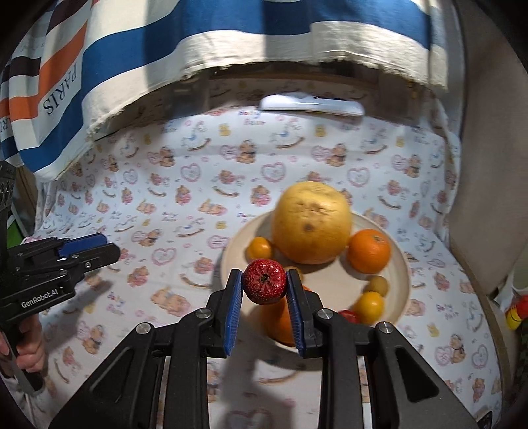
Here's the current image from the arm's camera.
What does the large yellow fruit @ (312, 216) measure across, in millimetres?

77 millimeters

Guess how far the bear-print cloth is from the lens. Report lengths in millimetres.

320 millimeters

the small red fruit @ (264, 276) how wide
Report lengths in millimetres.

25 millimeters

